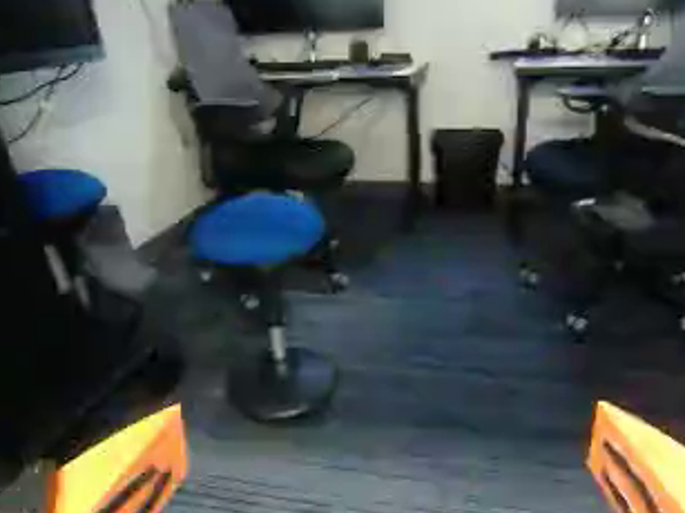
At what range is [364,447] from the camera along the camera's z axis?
1.364 meters

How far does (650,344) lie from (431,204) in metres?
1.587

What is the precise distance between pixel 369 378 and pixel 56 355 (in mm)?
869

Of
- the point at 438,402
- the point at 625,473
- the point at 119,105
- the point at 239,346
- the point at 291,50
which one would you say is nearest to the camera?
the point at 625,473

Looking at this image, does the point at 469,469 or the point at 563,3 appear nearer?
the point at 469,469

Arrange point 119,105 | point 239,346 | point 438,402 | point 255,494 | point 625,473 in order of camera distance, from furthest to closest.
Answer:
point 119,105 → point 239,346 → point 438,402 → point 255,494 → point 625,473

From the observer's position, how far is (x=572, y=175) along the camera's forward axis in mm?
1671

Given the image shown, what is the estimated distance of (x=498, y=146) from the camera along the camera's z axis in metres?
2.872

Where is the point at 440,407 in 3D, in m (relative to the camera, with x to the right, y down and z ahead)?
(0.281, 0.435, 1.484)

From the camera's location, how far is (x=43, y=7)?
5.024ft

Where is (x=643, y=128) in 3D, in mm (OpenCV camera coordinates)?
(1093, -463, 1902)

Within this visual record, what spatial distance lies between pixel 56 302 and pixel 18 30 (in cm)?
70.0

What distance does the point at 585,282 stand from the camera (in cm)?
207.4

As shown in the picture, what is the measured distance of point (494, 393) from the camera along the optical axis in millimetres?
1516

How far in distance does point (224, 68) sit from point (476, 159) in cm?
136.6

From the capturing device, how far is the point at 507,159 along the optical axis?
3.014 metres

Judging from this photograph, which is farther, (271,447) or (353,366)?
(353,366)

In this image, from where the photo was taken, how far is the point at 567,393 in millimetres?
1485

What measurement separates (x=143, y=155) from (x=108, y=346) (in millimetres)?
1288

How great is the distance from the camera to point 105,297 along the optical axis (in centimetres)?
211.9

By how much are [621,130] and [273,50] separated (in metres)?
1.990

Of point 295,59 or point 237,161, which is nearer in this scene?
point 237,161

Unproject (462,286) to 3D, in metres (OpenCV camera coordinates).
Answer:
(0.488, 0.127, 2.129)
